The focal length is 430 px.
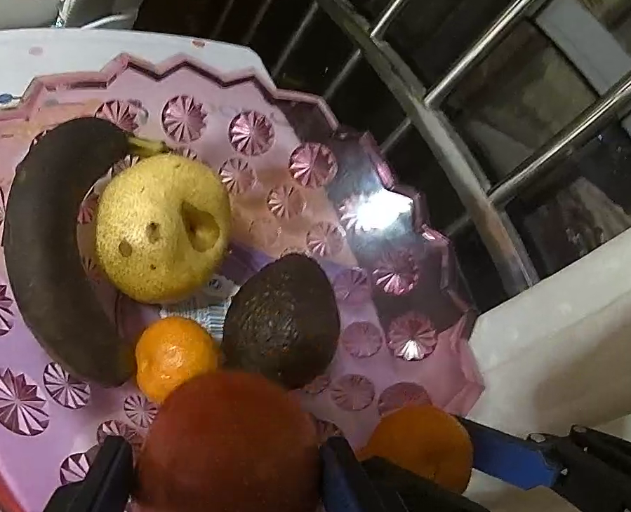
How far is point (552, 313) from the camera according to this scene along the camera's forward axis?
0.197 metres

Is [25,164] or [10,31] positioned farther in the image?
[10,31]

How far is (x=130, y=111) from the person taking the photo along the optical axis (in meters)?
0.215

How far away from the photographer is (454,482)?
0.452ft

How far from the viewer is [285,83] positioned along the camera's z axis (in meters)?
0.589

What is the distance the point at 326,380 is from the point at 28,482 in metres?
0.166

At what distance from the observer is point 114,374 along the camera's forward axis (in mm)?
159

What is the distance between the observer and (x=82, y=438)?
0.134m

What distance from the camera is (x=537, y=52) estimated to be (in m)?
0.326

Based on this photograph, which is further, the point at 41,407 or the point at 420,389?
the point at 420,389

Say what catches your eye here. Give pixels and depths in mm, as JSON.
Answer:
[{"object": "red apple", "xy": [229, 473], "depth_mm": 85}, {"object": "yellow pear", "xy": [163, 228], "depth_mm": 170}, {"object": "avocado", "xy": [282, 322], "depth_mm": 190}, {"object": "small tangerine", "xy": [176, 357], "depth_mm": 167}, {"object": "large orange", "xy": [421, 445], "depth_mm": 142}, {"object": "dark banana", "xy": [54, 254], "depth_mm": 144}]

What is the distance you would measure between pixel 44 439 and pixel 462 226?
365 millimetres

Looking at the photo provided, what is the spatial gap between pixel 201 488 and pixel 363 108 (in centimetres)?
45.5

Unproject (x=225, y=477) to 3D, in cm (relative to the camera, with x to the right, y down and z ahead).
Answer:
(-1.8, 4.8, 8.4)

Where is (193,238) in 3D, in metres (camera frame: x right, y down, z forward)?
(-0.054, -0.009, 0.190)

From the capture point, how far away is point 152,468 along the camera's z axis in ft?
0.287

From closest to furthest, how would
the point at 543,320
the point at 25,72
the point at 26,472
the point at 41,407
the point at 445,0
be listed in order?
the point at 26,472
the point at 41,407
the point at 543,320
the point at 25,72
the point at 445,0

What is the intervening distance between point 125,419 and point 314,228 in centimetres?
16.3
